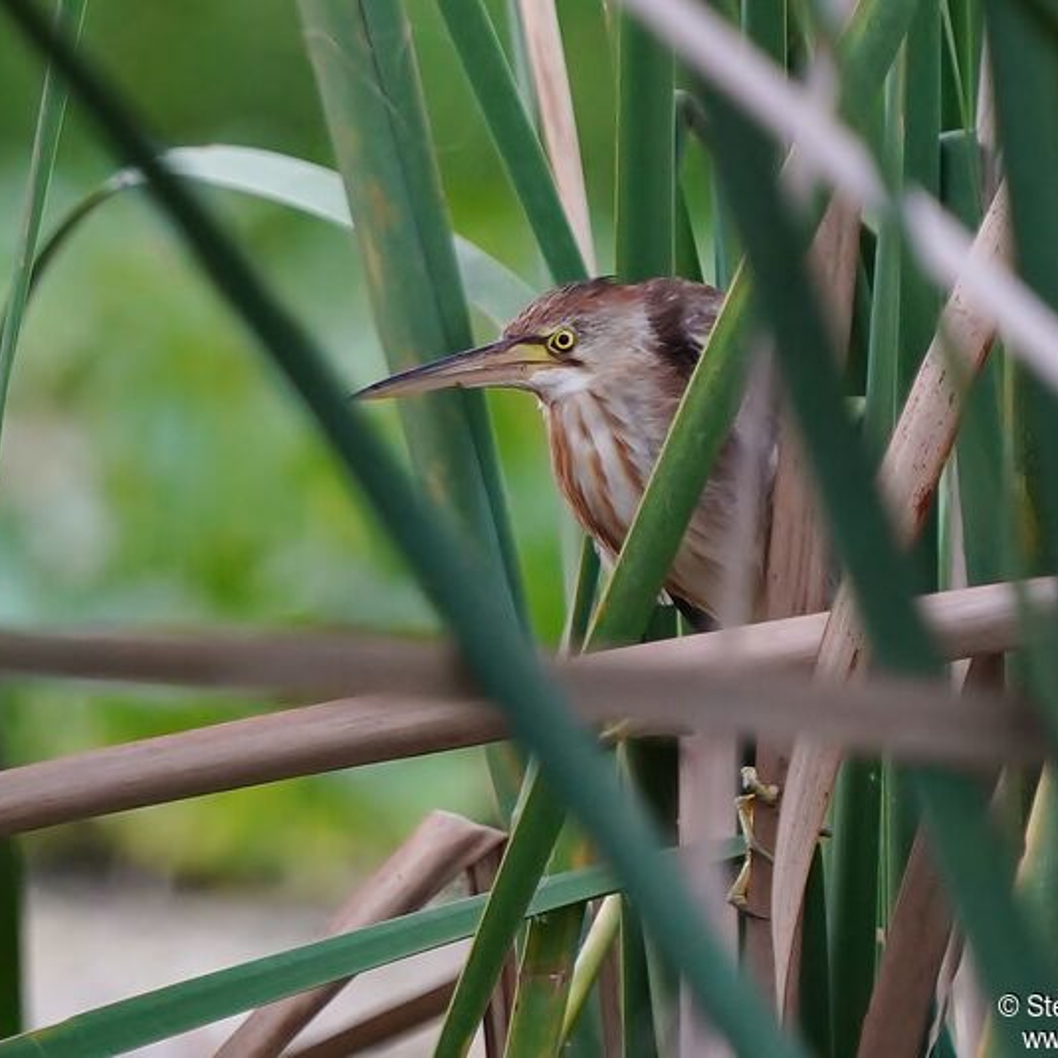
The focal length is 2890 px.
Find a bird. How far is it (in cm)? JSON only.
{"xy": [617, 417], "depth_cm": 83.8}
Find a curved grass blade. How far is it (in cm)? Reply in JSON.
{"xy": [298, 197], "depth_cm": 65.1}
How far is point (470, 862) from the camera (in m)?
0.651
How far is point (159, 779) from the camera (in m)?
0.498
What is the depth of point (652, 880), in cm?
38.9
